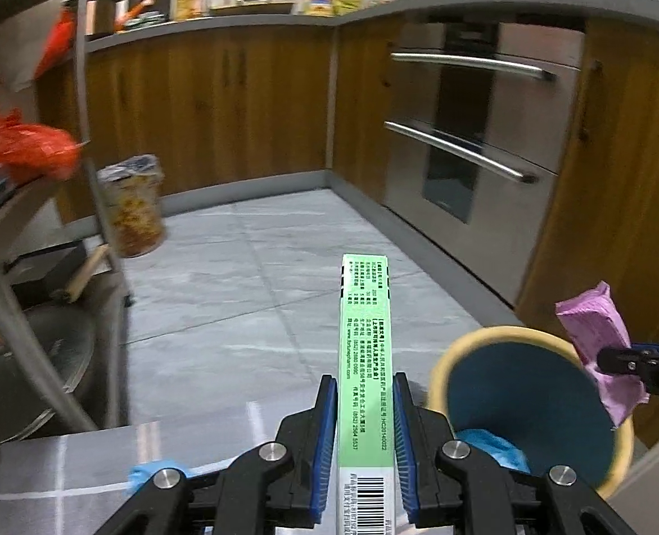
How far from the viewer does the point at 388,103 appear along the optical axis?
3.225 feet

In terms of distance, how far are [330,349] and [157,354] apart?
0.405 meters

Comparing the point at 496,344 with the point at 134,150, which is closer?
the point at 496,344

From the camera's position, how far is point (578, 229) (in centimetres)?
49.5

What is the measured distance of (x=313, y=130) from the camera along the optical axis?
141.4 cm

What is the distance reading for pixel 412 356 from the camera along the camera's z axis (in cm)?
72.1

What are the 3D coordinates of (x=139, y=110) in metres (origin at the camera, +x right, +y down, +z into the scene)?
(-0.729, -0.607, 1.075)

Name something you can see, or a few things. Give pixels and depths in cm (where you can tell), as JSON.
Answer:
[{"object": "metal rack", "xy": [1, 288]}, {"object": "patterned floor bin", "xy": [135, 207], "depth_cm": 100.3}]

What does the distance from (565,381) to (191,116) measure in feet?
4.575

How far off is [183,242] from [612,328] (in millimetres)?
1228

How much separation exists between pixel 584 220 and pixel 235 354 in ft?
2.447

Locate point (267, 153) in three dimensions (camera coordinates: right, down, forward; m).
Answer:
(-0.266, -0.480, 1.390)

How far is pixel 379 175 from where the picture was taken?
1.139 m

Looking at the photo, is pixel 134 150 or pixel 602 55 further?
pixel 134 150

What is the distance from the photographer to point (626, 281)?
413 mm

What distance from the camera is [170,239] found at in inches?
46.64

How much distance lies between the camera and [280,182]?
1483 millimetres

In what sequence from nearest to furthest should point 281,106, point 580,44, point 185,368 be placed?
1. point 580,44
2. point 185,368
3. point 281,106
